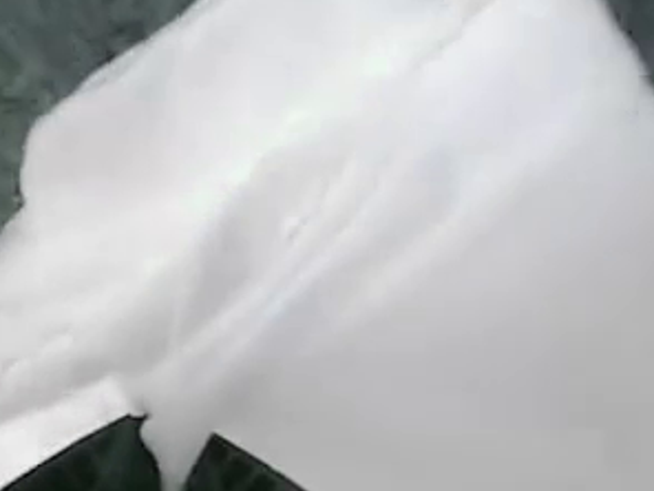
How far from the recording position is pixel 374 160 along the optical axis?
0.144 m

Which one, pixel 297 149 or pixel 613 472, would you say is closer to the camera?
pixel 297 149

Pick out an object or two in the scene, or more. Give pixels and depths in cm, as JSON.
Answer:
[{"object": "white shirt", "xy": [460, 310], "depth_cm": 15.3}]

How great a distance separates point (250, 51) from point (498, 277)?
5.0cm

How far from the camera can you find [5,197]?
15.5 cm

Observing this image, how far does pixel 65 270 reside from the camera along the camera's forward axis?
0.485 feet

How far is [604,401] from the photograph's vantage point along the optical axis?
162 mm

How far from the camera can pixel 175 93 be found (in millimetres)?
145

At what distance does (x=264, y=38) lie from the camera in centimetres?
14.4

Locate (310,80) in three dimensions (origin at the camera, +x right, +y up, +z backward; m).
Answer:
(-0.002, 0.024, -0.144)

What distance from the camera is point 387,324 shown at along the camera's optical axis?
152 millimetres

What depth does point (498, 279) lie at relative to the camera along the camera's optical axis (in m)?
0.153

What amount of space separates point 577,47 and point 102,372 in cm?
8.4

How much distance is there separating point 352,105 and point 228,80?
0.018 meters

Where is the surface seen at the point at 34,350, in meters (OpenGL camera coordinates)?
(-0.045, -0.016, -0.148)

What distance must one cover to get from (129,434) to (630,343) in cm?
8.1
